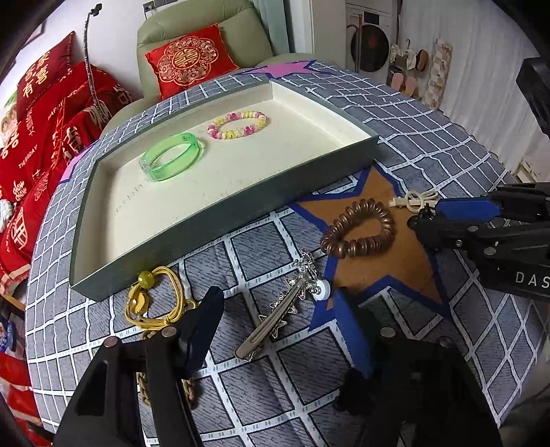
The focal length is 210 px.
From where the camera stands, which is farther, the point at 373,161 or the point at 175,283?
the point at 373,161

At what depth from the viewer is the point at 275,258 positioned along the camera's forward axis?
0.14m

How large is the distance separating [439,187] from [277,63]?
3.089 ft

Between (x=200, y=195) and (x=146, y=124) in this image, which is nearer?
(x=200, y=195)

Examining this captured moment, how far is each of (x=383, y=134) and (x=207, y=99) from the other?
0.24 meters

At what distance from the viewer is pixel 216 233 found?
151mm

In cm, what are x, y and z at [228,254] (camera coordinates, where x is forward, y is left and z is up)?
(14.6, 3.5, -1.4)

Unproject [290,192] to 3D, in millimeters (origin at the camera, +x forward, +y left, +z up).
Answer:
(157, -10, 32)

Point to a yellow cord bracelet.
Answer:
(154, 303)

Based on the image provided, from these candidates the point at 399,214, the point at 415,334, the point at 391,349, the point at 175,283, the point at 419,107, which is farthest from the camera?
the point at 419,107

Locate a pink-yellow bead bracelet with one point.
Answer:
(237, 124)

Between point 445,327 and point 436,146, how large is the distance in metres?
0.23

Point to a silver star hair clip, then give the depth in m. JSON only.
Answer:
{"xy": [275, 319], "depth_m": 0.117}

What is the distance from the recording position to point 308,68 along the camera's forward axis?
408 mm

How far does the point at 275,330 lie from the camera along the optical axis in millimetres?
116

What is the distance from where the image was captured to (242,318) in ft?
0.40

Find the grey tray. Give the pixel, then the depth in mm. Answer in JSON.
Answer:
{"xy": [220, 224], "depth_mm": 145}

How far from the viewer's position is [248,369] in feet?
0.34

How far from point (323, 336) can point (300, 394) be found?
38 millimetres

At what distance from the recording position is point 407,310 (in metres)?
0.11

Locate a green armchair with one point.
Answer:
(197, 16)

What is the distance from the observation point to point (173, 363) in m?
0.06

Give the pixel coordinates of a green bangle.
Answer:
(171, 156)
